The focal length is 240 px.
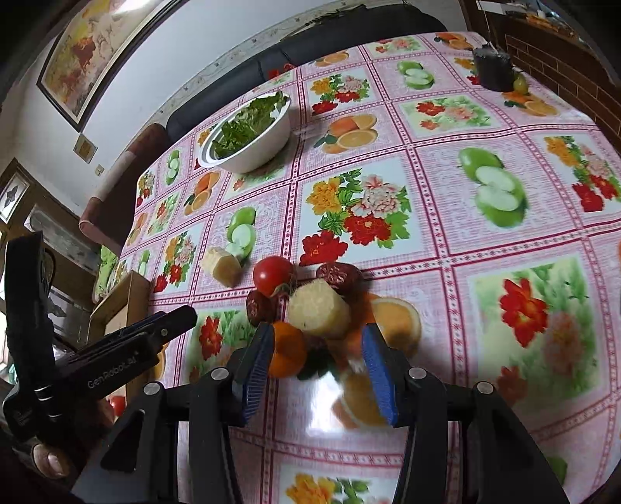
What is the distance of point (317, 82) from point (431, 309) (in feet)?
1.247

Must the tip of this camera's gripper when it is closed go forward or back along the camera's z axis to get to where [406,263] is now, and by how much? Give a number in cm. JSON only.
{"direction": "forward", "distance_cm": 2.4}

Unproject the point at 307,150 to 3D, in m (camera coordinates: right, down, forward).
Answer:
(-0.011, -0.140, 0.262)

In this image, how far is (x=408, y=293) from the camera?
0.144m

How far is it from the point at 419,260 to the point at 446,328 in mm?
50

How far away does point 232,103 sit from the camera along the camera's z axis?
377 millimetres

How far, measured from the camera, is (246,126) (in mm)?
262

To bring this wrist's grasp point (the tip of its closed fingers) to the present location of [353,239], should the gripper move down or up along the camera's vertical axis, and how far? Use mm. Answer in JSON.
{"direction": "up", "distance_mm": 58}

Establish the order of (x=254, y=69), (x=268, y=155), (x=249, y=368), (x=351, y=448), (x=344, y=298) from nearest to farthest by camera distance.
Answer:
1. (x=249, y=368)
2. (x=351, y=448)
3. (x=344, y=298)
4. (x=268, y=155)
5. (x=254, y=69)

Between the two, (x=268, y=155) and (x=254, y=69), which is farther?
(x=254, y=69)

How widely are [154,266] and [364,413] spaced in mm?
359

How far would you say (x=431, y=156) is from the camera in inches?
7.12

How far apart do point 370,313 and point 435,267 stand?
52mm

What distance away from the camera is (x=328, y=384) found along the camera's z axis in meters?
0.138

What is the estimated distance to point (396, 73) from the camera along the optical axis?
0.259 m

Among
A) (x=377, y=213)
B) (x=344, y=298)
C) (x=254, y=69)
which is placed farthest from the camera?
(x=254, y=69)

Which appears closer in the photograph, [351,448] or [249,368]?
[249,368]

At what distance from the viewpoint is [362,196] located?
19.5cm

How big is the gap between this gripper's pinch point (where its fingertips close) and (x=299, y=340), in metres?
0.016

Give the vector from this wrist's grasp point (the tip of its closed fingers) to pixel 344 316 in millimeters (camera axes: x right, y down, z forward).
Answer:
(15, -7, 9)

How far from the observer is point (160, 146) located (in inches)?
51.12

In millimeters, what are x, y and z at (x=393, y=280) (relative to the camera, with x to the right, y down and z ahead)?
(50, 9, 152)

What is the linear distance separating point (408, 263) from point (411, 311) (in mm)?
33

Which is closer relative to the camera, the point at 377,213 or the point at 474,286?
the point at 474,286

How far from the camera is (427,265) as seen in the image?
146 millimetres

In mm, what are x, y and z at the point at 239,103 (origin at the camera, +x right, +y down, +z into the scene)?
(-148, -313, 362)

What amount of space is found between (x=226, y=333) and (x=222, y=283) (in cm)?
4.6
